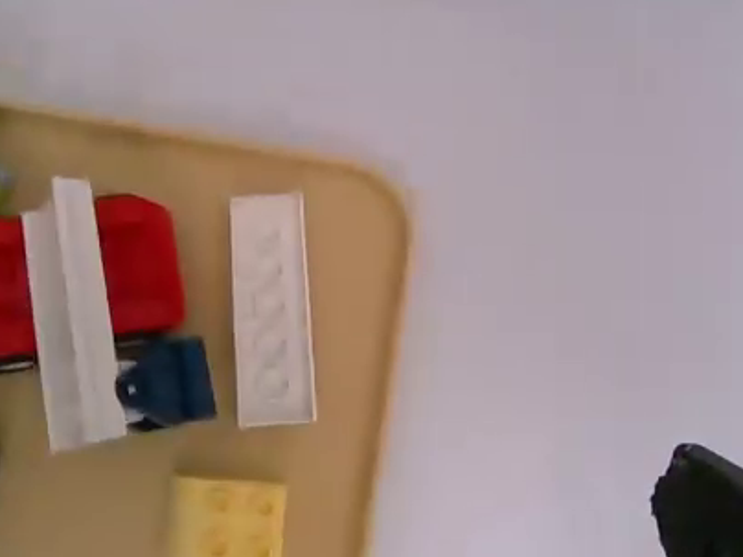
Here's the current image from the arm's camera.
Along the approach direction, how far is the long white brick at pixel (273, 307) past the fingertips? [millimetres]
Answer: Close to 185 millimetres.
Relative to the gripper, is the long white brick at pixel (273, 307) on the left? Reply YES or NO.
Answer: YES
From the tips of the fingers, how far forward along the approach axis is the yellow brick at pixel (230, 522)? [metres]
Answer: 0.124 metres or so.
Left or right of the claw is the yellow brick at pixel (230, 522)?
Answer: That's left.
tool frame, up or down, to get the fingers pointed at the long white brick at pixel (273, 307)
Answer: Move down.
